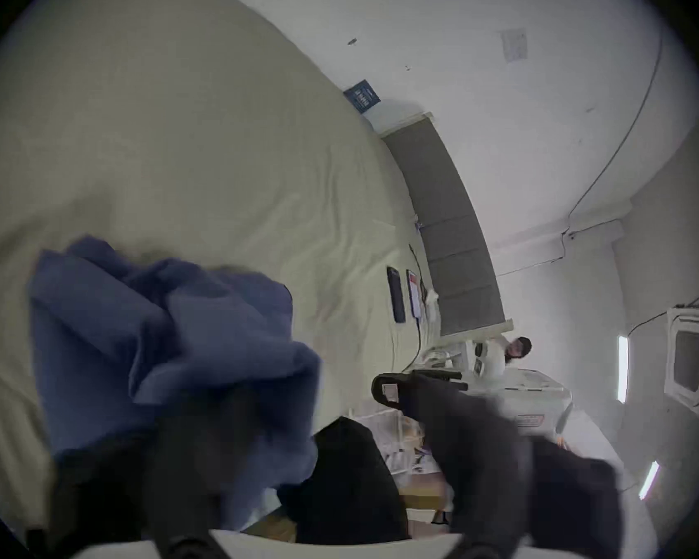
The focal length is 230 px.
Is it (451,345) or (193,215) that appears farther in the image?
(451,345)

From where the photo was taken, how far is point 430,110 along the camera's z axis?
1110 mm

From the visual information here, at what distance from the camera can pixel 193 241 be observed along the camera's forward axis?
17.8 cm

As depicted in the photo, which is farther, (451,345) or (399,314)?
(451,345)

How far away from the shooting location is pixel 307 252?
33.0 centimetres

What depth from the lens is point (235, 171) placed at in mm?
239

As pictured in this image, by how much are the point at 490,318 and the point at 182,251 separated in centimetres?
101.7

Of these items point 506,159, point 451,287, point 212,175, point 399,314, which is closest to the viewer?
point 212,175

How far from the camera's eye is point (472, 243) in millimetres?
919

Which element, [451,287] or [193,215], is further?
[451,287]

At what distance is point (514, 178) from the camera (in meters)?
1.889

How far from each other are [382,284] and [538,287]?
4.721m

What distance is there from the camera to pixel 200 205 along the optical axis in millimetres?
191

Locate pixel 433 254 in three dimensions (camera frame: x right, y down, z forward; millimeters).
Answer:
(370, -109, 992)

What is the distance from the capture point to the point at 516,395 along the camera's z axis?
175 millimetres

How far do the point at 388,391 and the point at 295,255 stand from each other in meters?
0.205

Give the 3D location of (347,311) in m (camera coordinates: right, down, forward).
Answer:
(-0.003, 0.054, 0.384)

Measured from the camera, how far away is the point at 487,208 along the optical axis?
247.1 cm

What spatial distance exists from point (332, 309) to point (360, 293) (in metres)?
0.105

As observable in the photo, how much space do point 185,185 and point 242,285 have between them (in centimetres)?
12.4

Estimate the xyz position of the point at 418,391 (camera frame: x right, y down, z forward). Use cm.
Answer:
(7.4, 11.8, 22.4)

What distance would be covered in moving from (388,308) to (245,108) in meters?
0.504

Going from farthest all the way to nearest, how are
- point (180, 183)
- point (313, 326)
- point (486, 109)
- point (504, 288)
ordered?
point (504, 288) → point (486, 109) → point (313, 326) → point (180, 183)
